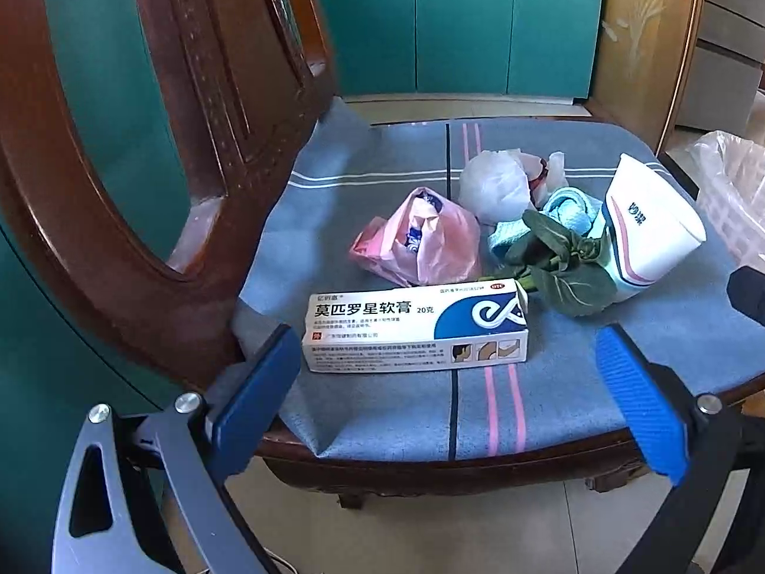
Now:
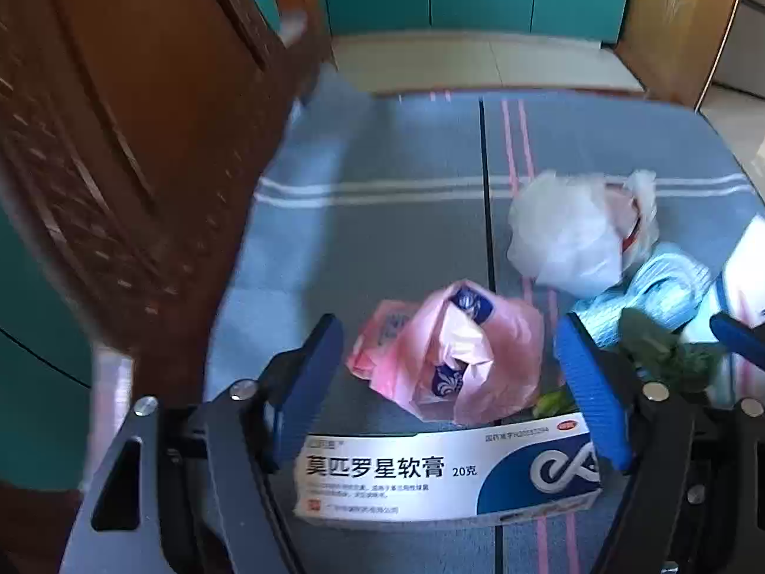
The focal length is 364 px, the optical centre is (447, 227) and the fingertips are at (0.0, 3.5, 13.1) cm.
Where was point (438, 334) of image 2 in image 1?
[407, 214]
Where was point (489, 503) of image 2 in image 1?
[443, 331]
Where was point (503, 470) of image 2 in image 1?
[452, 310]
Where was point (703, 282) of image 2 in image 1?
[596, 205]
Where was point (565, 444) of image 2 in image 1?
[497, 298]
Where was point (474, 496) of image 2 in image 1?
[432, 325]
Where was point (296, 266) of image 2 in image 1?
[314, 218]
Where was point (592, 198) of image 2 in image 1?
[509, 155]
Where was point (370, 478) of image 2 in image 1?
[359, 315]
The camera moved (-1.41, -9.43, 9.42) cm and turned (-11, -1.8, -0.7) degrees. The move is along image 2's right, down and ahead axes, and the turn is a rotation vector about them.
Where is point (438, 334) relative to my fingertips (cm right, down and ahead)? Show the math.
Match in image 1: (407, 214)
Lens distortion: small
Without the rotation = (407, 214) rotated by (11, 1.8, 0.7) degrees = (418, 142)
Parallax in y = 142 - 334 = -192 px
Pixels from centre = 142 - 227 = -85 px
Depth = (focal length × move down - pixels from centre × move ahead) / parallax = (364 × (-9.43) - (-85) × 9.42) / (-192) = (-3432.52 - (-800.7)) / (-192) = -2631.82 / (-192) = 13.7 cm
Right of the camera = (x - centre x) × depth / focal length = (438 - 447) × 13.7 / 364 = -0.3 cm
Down from the camera = (y - centre y) × depth / focal length = (334 - 227) × 13.7 / 364 = 4.0 cm
From the fingertips = (right, down, depth) - fingertips = (-0.3, 4.0, 13.7) - (0.0, 3.5, 13.1) = (-0.3, 0.5, 0.6) cm
Between the fingers? yes
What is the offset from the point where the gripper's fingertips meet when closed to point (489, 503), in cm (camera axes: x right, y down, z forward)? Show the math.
Match in image 1: (443, 331)
Lens distortion: too large to triangulate
Depth ≈ 11.8 cm
Right of the camera ≈ 1.7 cm
Down from the camera ≈ 11.4 cm
From the fingertips = (right, down, depth) - fingertips = (1.7, 11.4, 11.8) - (0.0, 3.5, 13.1) = (1.7, 7.9, -1.3) cm
Between the fingers? no
